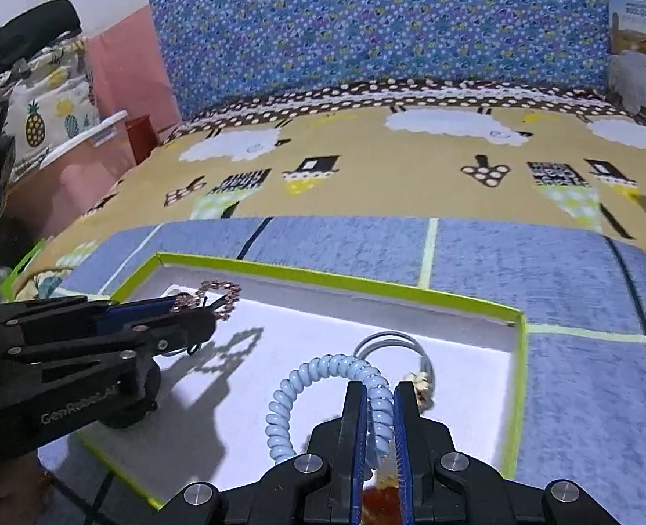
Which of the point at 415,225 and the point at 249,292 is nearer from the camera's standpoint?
the point at 249,292

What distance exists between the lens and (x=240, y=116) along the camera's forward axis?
44.05 inches

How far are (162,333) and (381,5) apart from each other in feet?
4.08

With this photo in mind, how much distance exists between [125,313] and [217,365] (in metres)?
0.07

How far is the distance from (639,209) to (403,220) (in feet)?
1.33

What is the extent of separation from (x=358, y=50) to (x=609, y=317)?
1209mm

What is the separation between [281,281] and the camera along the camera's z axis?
231 millimetres

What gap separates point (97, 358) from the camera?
0.364ft

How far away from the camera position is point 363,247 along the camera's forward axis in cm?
27.5

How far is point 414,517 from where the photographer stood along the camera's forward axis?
55mm

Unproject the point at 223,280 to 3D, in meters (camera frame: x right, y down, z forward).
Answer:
(-0.074, 0.012, 0.258)

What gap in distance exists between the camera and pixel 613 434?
11.7 cm

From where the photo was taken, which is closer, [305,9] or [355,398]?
[355,398]

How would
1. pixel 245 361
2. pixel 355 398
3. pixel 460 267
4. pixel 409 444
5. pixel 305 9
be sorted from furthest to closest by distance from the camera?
pixel 305 9, pixel 460 267, pixel 245 361, pixel 355 398, pixel 409 444

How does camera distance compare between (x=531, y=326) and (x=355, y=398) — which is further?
(x=531, y=326)

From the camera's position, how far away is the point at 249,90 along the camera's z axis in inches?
49.61

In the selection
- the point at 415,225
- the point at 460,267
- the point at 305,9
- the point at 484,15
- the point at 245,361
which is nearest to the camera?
the point at 245,361

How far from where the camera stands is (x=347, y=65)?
113.5cm

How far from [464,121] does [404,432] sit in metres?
0.85

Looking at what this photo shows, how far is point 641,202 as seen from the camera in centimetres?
38.8

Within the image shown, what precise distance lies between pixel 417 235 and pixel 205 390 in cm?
19.2

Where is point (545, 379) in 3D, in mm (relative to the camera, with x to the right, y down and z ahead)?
(116, 60, 155)

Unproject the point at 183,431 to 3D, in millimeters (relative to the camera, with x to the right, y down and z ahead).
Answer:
(-83, 93, 177)
